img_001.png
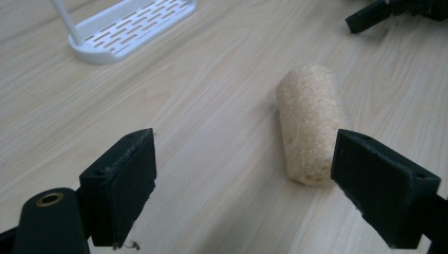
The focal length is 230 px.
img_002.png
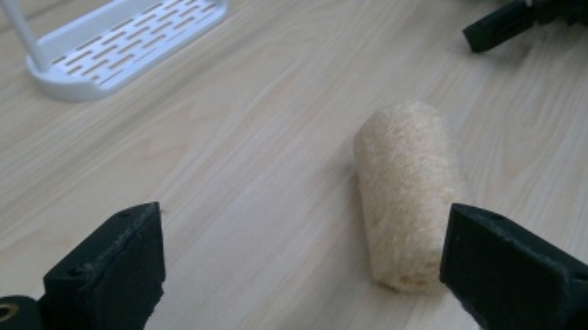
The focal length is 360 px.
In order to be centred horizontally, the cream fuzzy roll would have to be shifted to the left.
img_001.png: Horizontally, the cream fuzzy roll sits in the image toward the right.
